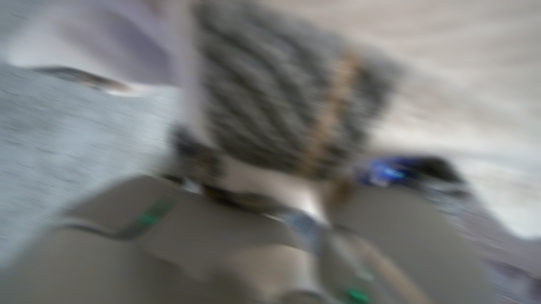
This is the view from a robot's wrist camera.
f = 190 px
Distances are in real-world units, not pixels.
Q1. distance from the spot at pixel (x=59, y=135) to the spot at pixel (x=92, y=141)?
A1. 1.9 inches.

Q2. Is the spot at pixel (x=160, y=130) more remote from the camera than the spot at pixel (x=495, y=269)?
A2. Yes.

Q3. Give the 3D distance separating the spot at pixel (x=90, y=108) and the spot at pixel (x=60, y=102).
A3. 1.6 inches.

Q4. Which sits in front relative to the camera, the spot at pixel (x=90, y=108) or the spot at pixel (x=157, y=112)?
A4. The spot at pixel (x=90, y=108).

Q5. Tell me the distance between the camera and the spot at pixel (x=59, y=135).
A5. 12.7 inches.

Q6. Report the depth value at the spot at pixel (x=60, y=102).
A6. 12.3 inches.

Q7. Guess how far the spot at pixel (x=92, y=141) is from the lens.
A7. 14.5 inches.

